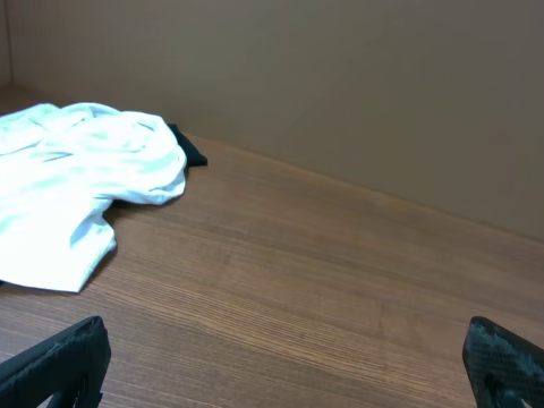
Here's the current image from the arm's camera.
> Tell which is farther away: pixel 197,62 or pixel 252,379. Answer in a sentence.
Between pixel 197,62 and pixel 252,379, the more distant from the lens is pixel 197,62.
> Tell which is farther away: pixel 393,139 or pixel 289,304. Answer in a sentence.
Between pixel 393,139 and pixel 289,304, the more distant from the lens is pixel 393,139.
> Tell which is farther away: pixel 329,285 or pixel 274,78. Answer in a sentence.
Between pixel 329,285 and pixel 274,78, the more distant from the lens is pixel 274,78.
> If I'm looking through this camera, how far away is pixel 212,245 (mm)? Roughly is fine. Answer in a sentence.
The distance between the camera and pixel 212,245 comes out to 389 mm.
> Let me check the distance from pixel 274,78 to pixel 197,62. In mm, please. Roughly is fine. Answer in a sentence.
A straight line from pixel 274,78 to pixel 197,62 would be 119 mm long.
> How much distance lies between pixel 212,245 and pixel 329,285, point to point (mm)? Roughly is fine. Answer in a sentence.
The estimated distance from pixel 329,285 to pixel 212,245 is 128 mm.
